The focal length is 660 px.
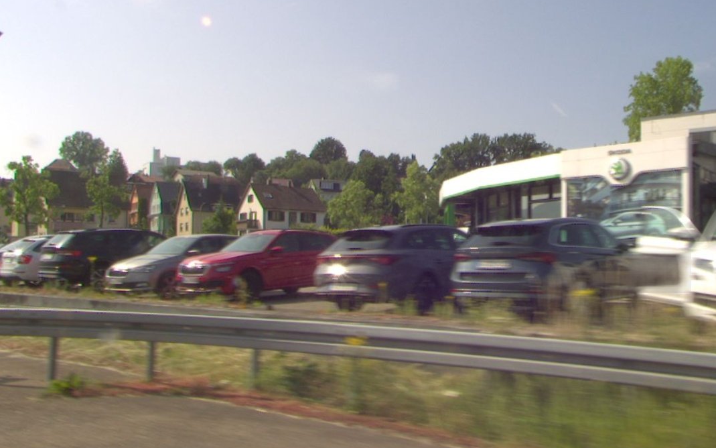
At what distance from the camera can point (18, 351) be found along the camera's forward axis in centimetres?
1095

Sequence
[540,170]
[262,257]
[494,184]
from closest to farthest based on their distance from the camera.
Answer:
[262,257], [540,170], [494,184]

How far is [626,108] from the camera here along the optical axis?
65.6 meters

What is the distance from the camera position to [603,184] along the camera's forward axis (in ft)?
78.2

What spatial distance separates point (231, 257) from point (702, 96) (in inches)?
2573

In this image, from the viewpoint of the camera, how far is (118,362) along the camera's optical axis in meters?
9.51

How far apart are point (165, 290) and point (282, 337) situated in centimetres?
923

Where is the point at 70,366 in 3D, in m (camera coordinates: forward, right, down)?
(9.28, -3.79, 1.83)

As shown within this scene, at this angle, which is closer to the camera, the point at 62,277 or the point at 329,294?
the point at 329,294

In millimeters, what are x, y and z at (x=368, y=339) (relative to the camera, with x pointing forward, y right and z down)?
(6492, 117, 1091)

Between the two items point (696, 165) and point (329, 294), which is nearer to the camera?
point (329, 294)

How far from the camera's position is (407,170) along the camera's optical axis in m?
77.1

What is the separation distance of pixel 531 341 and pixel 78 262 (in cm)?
1478

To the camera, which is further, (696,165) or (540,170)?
(540,170)

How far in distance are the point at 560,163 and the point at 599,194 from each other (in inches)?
90.1

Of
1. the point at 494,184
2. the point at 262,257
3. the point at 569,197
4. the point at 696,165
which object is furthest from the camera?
the point at 494,184

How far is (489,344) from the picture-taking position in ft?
19.1

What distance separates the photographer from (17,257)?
64.9 feet

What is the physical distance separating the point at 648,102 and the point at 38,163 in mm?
69758

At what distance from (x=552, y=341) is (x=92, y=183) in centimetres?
8101

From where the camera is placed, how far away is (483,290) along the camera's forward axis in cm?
813

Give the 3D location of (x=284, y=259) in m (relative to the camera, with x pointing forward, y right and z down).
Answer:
(14.70, -1.57, 0.76)

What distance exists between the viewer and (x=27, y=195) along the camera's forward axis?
80.9 metres
